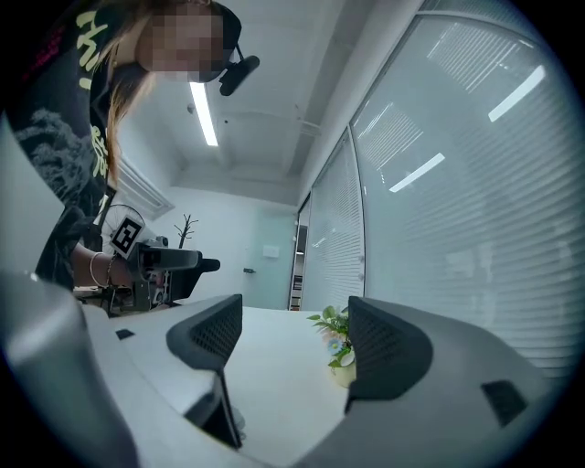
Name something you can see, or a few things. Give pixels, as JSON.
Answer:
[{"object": "tape measure", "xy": [236, 420]}]

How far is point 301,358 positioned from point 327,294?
2.313 feet

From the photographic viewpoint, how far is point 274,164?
9.914 feet

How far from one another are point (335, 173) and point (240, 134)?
2.181 meters

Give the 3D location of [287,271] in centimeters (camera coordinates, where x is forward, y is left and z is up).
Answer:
(243.9, 10.4, -73.6)

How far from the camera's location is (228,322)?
7.1 centimetres

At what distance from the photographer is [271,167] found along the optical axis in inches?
123.48

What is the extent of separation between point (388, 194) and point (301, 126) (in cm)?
205.3

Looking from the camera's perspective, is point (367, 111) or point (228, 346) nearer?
point (228, 346)

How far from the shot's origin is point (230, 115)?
185.6 centimetres

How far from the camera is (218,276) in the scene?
85.80 inches

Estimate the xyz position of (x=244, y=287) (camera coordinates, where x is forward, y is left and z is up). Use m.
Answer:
(2.213, 0.845, -0.988)

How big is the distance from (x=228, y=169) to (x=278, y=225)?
1842mm

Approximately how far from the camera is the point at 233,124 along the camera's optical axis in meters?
2.039

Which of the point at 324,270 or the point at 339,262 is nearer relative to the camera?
the point at 339,262

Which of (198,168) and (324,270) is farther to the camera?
(198,168)

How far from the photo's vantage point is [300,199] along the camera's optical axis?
272.4cm

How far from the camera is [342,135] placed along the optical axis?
45.09 inches
